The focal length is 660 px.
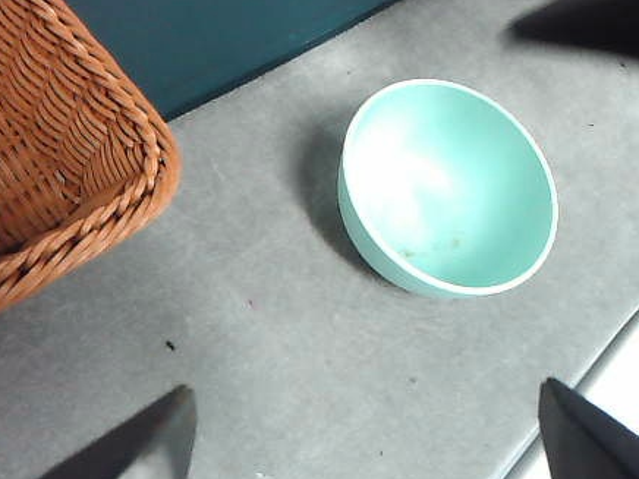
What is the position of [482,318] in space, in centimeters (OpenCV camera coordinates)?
(9.2, 4.5, 36.9)

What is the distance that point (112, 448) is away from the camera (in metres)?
0.098

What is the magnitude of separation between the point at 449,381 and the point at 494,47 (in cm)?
24.1

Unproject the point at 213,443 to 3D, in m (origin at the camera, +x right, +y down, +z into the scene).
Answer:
(-0.047, 0.091, 0.301)

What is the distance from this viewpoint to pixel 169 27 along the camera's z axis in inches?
14.77

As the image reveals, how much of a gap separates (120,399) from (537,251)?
21.5cm

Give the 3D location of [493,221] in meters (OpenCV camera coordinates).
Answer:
(0.099, -0.010, 0.375)

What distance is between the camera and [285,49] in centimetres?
39.2

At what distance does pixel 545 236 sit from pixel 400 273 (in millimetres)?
87

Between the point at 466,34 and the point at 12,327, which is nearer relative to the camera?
the point at 12,327

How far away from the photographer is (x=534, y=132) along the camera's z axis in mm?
436

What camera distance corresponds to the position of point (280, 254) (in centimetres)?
34.6

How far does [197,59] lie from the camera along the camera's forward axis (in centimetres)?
37.3

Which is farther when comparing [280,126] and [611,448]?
[280,126]

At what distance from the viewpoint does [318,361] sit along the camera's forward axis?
0.330 meters

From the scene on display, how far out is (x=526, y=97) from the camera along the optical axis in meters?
0.446

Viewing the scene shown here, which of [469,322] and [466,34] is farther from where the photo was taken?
[466,34]

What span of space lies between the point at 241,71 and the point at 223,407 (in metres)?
0.185

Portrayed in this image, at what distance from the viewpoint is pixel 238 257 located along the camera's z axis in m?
0.339

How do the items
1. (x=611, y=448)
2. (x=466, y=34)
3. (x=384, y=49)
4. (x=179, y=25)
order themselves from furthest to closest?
(x=466, y=34) → (x=384, y=49) → (x=179, y=25) → (x=611, y=448)

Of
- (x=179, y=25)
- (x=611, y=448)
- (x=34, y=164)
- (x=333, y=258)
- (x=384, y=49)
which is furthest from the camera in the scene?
(x=384, y=49)

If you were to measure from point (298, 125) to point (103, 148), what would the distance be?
0.396 feet

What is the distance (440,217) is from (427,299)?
53 millimetres
